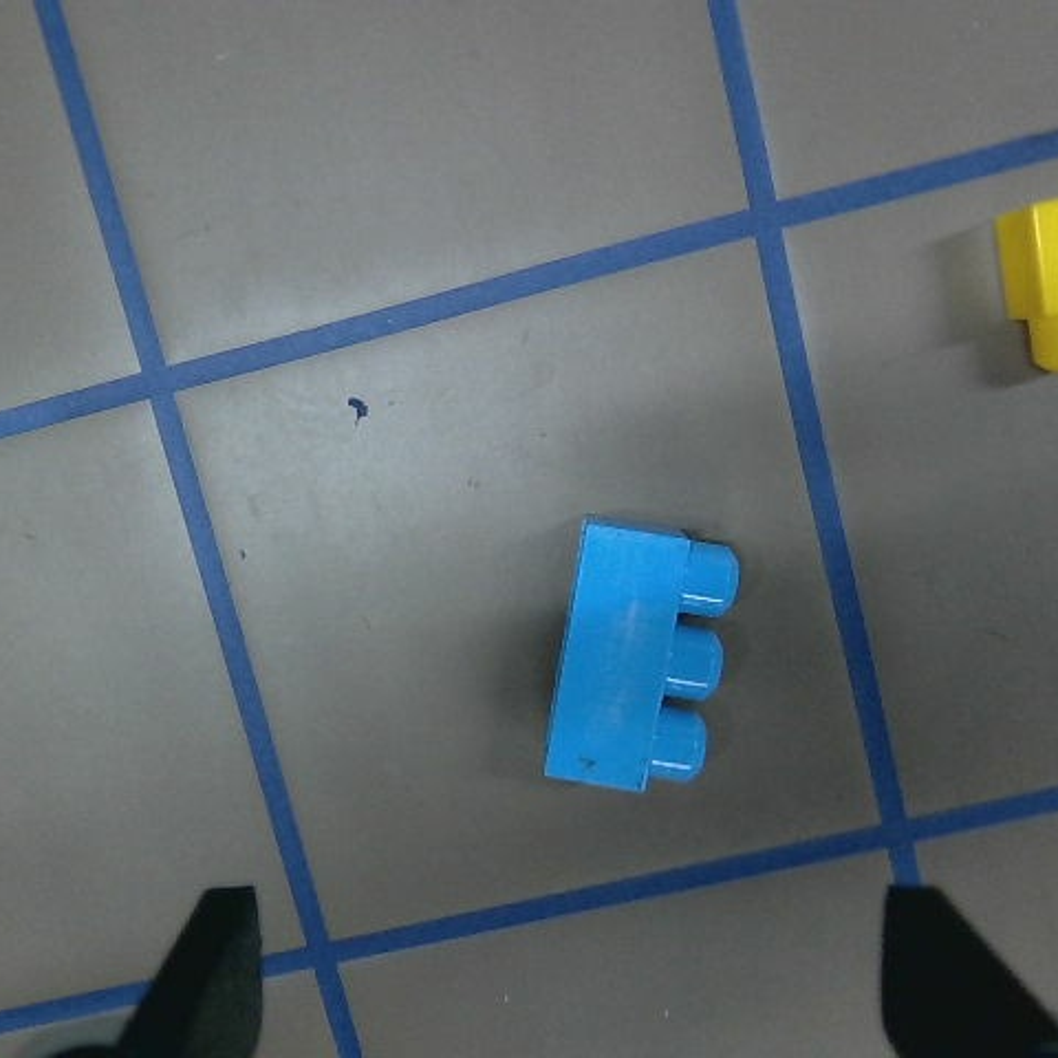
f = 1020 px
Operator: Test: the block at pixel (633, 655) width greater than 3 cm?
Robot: Yes.
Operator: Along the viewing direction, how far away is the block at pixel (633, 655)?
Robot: 36.9 cm.
